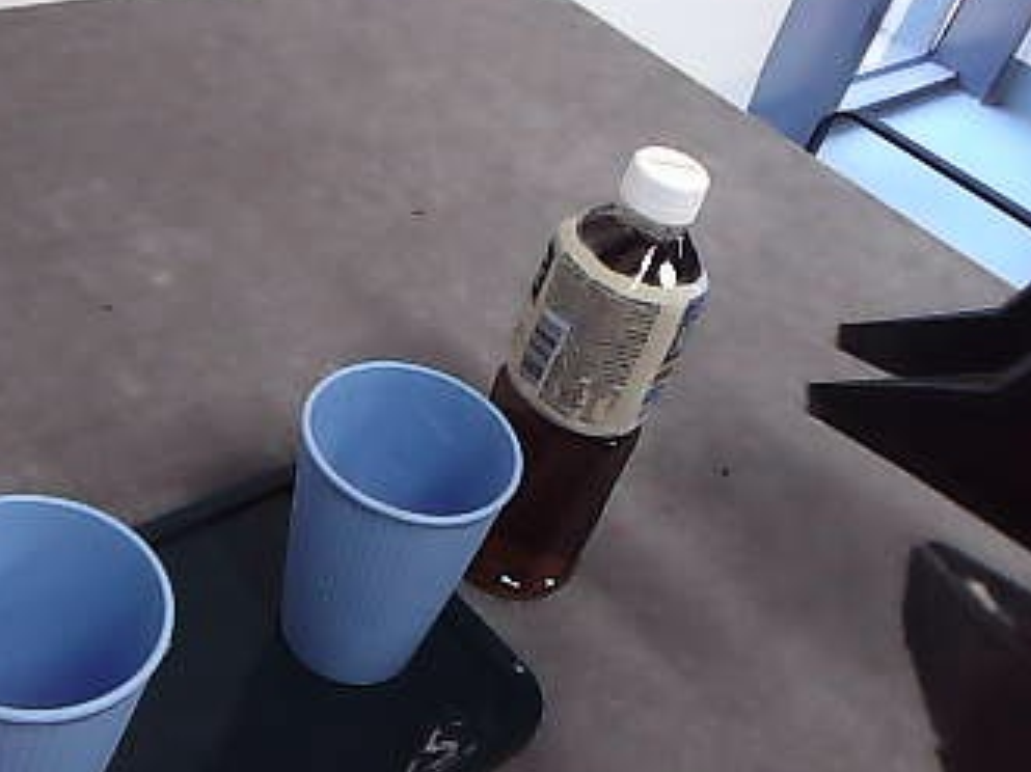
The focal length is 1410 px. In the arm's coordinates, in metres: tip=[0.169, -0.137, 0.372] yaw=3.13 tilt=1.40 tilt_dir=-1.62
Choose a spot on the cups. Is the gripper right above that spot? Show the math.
Cups: pixel (23, 723)
Going straight down, the gripper lands: below the image
Offset right in the image ≈ -0.053 m
Offset up in the image ≈ 0.180 m
Image right, in the arm's axes = (cos(yaw), sin(yaw)) = (cos(3.13), sin(3.13)) = (-1.000, 0.012)
Image up, in the arm's axes = (-sin(yaw), cos(yaw)) = (-0.012, -1.000)
Move = offset right × image right + offset up × image up = -0.053 × (-1.000, 0.012) + 0.180 × (-0.012, -1.000) = (0.051, -0.181) m
Goal = tip + move = (0.169, -0.137) + (0.051, -0.181) = (0.220, -0.318) m
Distance to move = √(0.051² + (-0.181)²) = 0.188 m
Lined up (within 0.02 m)? 0.188 ≥ 0.02, so no
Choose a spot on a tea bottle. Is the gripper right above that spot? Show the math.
Tea bottle: pixel (602, 362)
Going straight down, the gripper lands: below the image
Offset right in the image ≈ 0.129 m
Offset up in the image ≈ 0.363 m
Image right, in the arm's axes = (cos(yaw), sin(yaw)) = (cos(3.13), sin(3.13)) = (-1.000, 0.012)
Image up, in the arm's axes = (-sin(yaw), cos(yaw)) = (-0.012, -1.000)
Move = offset right × image right + offset up × image up = 0.129 × (-1.000, 0.012) + 0.363 × (-0.012, -1.000) = (-0.133, -0.361) m
Goal = tip + move = (0.169, -0.137) + (-0.133, -0.361) = (0.036, -0.498) m
Distance to move = √((-0.133)² + (-0.361)²) = 0.385 m
Lined up (within 0.02 m)? 0.385 ≥ 0.02, so no
